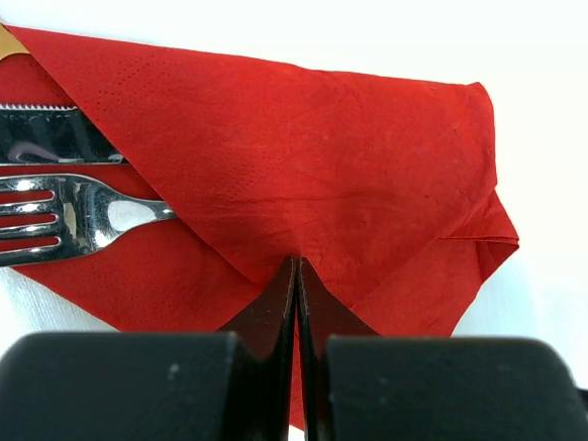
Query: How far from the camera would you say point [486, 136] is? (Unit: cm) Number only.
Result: 17.2
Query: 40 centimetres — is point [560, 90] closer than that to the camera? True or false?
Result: True
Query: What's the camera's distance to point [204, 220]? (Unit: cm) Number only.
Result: 13.3
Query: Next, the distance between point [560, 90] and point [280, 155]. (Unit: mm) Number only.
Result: 161
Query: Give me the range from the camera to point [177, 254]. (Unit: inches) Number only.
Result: 5.3
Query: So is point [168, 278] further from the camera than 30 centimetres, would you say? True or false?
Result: False
